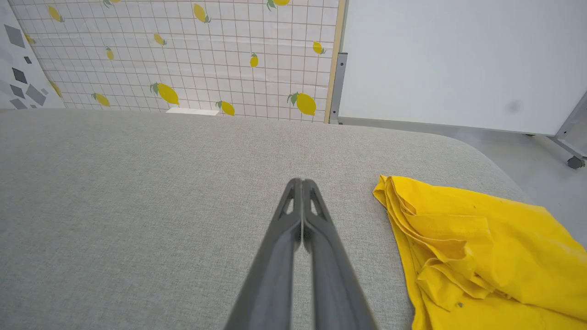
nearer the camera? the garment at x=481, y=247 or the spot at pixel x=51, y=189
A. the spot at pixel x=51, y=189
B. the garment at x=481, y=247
B. the garment at x=481, y=247
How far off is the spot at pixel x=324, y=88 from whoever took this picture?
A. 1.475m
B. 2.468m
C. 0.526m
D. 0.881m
D. 0.881m
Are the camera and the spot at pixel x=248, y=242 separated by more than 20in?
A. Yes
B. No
B. No
